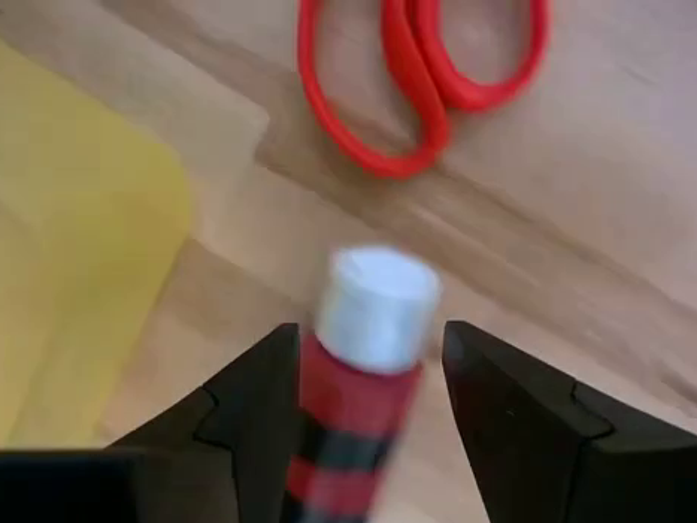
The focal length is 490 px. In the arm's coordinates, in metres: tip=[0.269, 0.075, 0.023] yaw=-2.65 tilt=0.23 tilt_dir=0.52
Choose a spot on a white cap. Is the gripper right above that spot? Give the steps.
White cap: at (376, 305)
Where the gripper would land: (392, 313)
Offset right in the picture ~ -0.004 m
Offset up in the picture ~ 0.002 m
Picture right, in the arm's axes = (cos(yaw), sin(yaw)) = (cos(-2.65), sin(-2.65)) = (-0.882, -0.472)
Picture up, in the arm's axes = (-sin(yaw), cos(yaw)) = (0.472, -0.882)
Move = offset right * picture right + offset up * picture up = -0.004 * (-0.882, -0.472) + 0.002 * (0.472, -0.882) = (0.004, 0.000) m
Target = tip + move = (0.269, 0.075) + (0.004, 0.000) = (0.273, 0.075) m
Distance to move = sqrt(0.004**2 + 0.000**2) = 0.004 m
Lined up (within 0.02 m)? 0.004 < 0.02, so yes
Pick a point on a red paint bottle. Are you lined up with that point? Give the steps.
Red paint bottle: at (347, 419)
Where the gripper would land: (392, 313)
Offset right in the picture ~ -0.010 m
Offset up in the picture ~ -0.029 m
Picture right, in the arm's axes = (cos(yaw), sin(yaw)) = (cos(-2.65), sin(-2.65)) = (-0.882, -0.472)
Picture up, in the arm's axes = (-sin(yaw), cos(yaw)) = (0.472, -0.882)
Move = offset right * picture right + offset up * picture up = -0.010 * (-0.882, -0.472) + (-0.029) * (0.472, -0.882) = (-0.005, 0.030) m
Target = tip + move = (0.269, 0.075) + (-0.005, 0.030) = (0.264, 0.105) m
Distance to move = sqrt((-0.005)**2 + 0.030**2) = 0.030 m
Lined up (within 0.02 m)? 0.030 >= 0.02, so no
